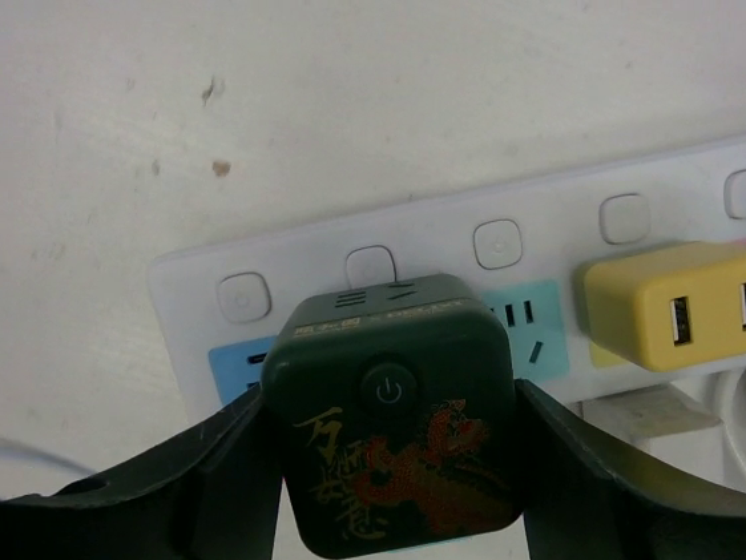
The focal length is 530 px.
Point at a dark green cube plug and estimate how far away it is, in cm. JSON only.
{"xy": [388, 385], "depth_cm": 11.3}
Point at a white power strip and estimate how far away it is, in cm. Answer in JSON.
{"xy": [722, 192], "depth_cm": 16.4}
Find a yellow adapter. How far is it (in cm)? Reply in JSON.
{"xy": [686, 305], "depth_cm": 13.7}
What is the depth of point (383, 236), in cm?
16.2
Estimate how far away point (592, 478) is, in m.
0.083
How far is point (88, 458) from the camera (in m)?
0.211
